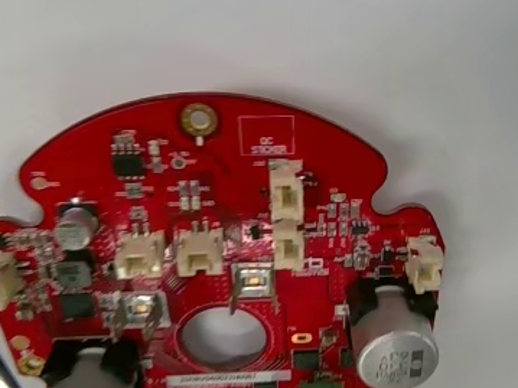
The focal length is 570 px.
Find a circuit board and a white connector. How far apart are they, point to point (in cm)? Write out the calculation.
Circuit board: pixel (170, 211), depth ≈ 10.4 cm
White connector: pixel (423, 269), depth ≈ 11.1 cm
Difference across the image ≈ 4.9 cm
Depth difference = 11.1 - 10.4 = 0.7 cm
Total distance = √(difference across the image² + depth difference²) = √(4.9² + 0.7²) = 4.9 cm
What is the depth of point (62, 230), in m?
0.101
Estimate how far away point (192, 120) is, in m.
0.096
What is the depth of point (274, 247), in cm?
10.4
